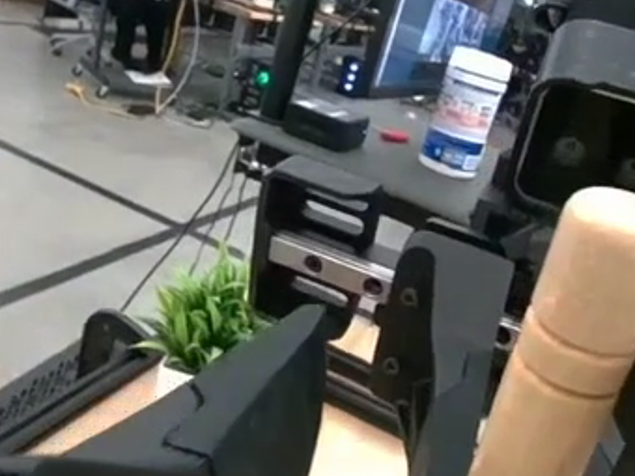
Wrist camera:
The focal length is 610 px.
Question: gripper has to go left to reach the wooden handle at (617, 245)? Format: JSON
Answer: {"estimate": false}

